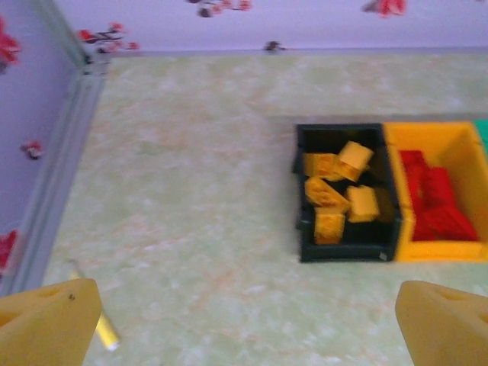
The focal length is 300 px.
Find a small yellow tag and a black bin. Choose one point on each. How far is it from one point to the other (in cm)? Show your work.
Small yellow tag: at (107, 332), depth: about 37.8 cm
Black bin: at (346, 252), depth: about 37.6 cm
Difference across the image: about 32.1 cm
Depth difference = 37.8 - 37.6 = 0.2 cm
Total distance = sqrt(difference across the image^2 + depth difference^2) = sqrt(32.1^2 + 0.2^2) = 32.1 cm
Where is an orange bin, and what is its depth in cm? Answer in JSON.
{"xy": [427, 129], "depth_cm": 40.4}
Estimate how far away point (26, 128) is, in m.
0.504
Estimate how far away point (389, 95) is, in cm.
52.5
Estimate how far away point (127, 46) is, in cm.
61.3
